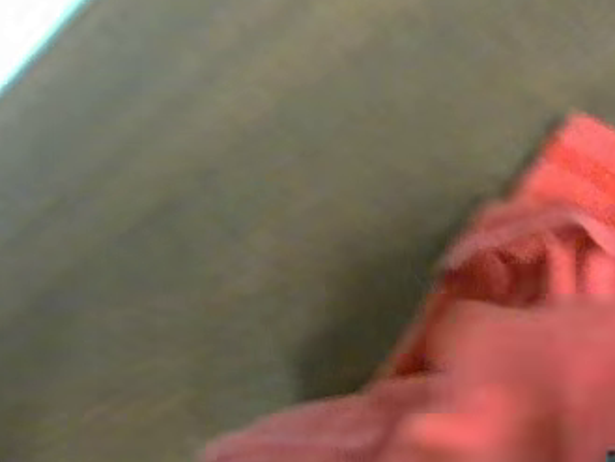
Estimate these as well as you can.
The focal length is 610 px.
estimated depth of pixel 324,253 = 10.9 in
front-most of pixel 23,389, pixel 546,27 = Pixel 546,27
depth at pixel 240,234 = 11.9 in
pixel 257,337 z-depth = 11.5 in
